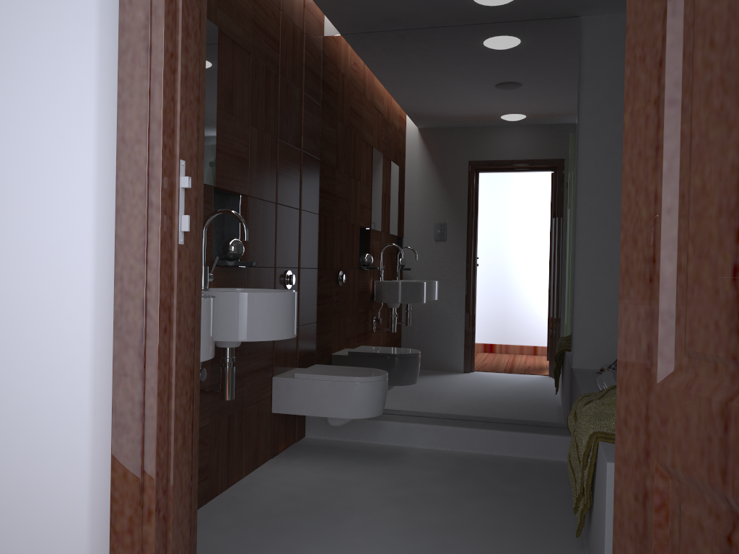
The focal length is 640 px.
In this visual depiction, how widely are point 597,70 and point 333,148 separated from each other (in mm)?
1499

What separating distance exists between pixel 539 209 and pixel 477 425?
121cm

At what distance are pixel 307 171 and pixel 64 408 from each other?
8.48 feet

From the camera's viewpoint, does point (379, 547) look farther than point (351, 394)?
No

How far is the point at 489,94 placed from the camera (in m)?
3.51

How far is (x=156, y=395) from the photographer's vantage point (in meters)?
1.01

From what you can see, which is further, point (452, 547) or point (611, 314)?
point (611, 314)

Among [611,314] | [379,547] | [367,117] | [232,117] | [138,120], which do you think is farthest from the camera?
[367,117]

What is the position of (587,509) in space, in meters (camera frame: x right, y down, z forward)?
(0.70, 0.74, 2.05)

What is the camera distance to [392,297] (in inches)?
144

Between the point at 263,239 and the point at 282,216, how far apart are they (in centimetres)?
26

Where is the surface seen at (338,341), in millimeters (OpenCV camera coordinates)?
(-179, 377, 3733)

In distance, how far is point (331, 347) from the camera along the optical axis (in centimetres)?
374

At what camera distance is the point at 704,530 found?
669 millimetres

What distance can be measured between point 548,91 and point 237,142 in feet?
5.65

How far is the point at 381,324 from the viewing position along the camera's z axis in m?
3.67

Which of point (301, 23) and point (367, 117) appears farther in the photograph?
point (367, 117)

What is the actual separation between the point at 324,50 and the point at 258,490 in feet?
8.08

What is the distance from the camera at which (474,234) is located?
11.6ft

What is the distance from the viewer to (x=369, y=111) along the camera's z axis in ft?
12.1

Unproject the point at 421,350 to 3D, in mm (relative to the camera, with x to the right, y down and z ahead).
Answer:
(295, 413, 3609)

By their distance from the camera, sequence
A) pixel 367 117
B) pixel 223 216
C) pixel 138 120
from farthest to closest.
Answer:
pixel 367 117 → pixel 223 216 → pixel 138 120

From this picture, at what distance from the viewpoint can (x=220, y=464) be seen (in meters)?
2.67
